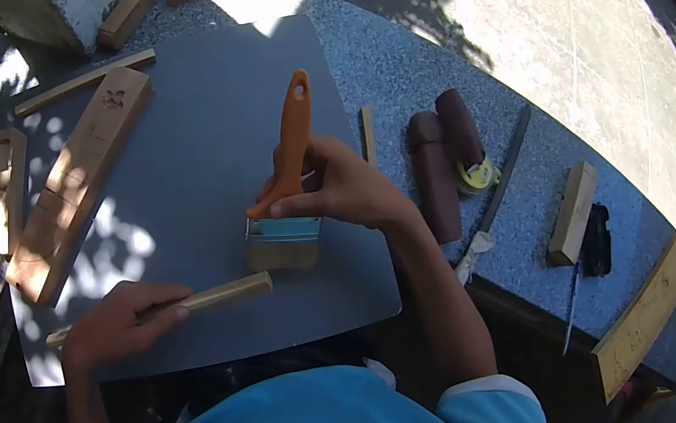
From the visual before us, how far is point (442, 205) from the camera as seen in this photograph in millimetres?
437

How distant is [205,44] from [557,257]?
0.574 metres

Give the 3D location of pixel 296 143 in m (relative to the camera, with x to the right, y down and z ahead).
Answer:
(-0.032, -0.053, 0.293)

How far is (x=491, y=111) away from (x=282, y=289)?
1.307ft

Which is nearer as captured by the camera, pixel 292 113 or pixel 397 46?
pixel 292 113

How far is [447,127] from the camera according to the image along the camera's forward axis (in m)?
0.452

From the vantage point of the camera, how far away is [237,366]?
369 mm

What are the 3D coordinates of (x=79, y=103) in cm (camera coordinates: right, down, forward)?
(-32.2, -14.0, 38.5)

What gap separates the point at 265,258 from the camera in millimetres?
352

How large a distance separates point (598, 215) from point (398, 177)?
0.370m

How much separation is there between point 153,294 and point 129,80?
0.254m

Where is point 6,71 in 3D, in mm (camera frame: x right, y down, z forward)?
(-501, -222, 388)

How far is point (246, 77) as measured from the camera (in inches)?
17.42

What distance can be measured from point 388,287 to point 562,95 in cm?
202.8

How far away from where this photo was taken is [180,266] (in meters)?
0.431

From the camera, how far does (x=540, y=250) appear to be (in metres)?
0.504

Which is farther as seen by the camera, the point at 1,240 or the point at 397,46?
the point at 397,46

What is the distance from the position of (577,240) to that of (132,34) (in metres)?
0.705

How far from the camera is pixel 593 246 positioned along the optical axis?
52.2 centimetres

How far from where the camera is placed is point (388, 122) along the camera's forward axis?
485 millimetres
